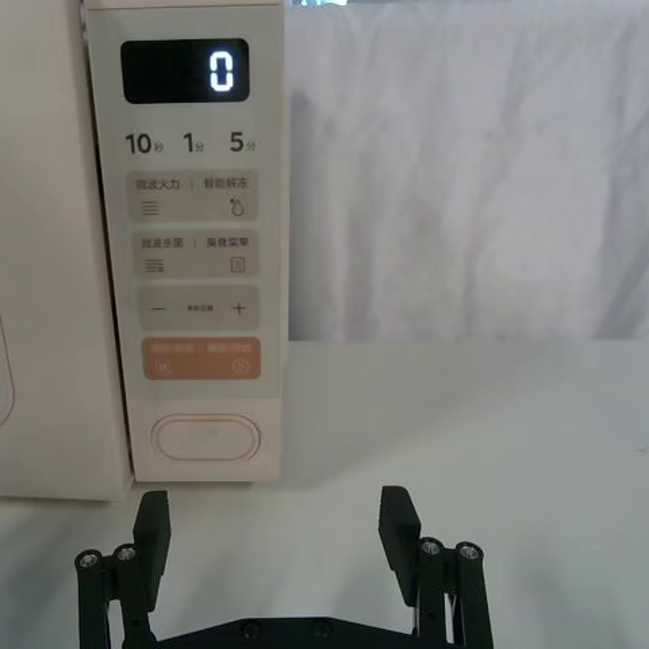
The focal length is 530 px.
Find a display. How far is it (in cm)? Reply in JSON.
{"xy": [203, 70], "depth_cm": 21.7}
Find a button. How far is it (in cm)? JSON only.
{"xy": [185, 438], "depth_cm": 28.2}
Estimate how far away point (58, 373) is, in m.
0.27
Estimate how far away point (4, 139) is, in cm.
23.0
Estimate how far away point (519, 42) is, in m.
0.48
